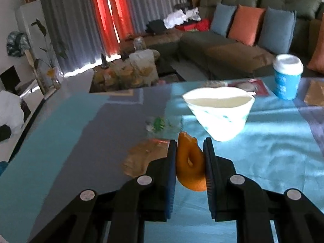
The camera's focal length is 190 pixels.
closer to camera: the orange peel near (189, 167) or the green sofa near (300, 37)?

the orange peel

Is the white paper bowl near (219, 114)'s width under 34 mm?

no

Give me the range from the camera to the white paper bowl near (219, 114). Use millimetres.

about 238 mm

